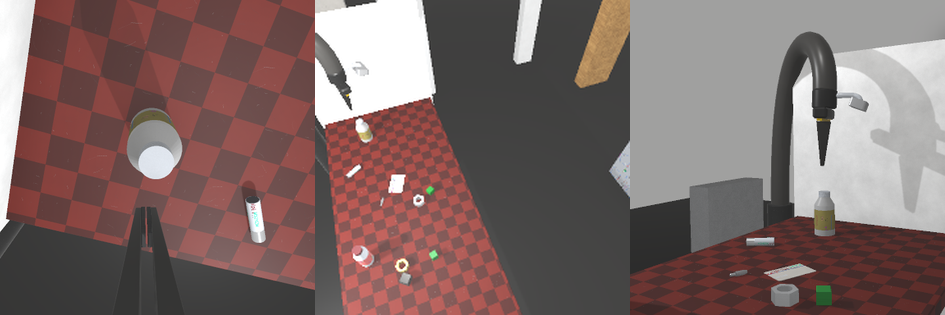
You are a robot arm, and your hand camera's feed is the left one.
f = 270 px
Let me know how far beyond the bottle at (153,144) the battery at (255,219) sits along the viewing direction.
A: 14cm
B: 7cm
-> A
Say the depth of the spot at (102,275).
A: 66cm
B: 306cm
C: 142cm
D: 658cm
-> C
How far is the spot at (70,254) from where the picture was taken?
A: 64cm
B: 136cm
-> B
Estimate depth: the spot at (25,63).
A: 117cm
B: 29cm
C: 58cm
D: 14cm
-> B
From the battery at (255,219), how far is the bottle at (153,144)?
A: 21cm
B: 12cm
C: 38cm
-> A
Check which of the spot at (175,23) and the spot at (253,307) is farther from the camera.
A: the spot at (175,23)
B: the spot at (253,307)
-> B
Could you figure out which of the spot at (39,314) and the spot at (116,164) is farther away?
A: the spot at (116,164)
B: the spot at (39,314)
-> B
